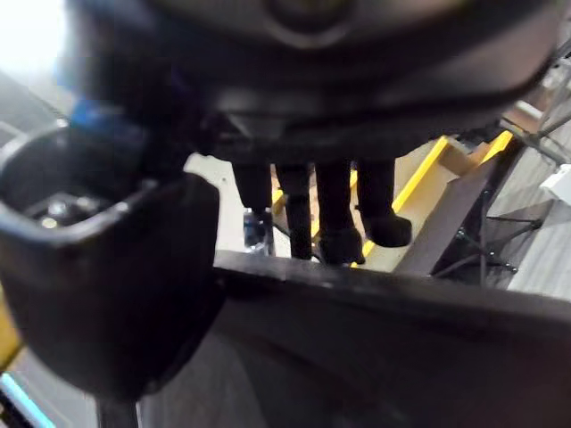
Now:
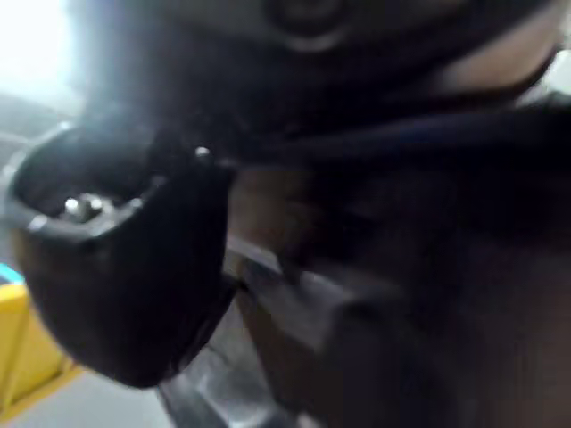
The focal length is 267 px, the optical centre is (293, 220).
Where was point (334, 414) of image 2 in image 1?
out of view
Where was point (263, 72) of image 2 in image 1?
moved
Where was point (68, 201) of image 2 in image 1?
moved
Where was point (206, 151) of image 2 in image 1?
moved
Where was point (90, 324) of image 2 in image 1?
on the gripper
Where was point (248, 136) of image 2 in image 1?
moved
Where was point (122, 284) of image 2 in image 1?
on the gripper
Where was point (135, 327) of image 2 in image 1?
on the gripper
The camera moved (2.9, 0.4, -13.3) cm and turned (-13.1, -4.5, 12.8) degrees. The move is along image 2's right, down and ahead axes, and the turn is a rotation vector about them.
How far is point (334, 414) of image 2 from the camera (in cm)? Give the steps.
In image 1: out of view, so can't triangulate
Depth by eye ≈ 5.6 cm
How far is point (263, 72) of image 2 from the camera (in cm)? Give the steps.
In image 1: it moved, so can't triangulate
Depth by eye ≈ 4.4 cm
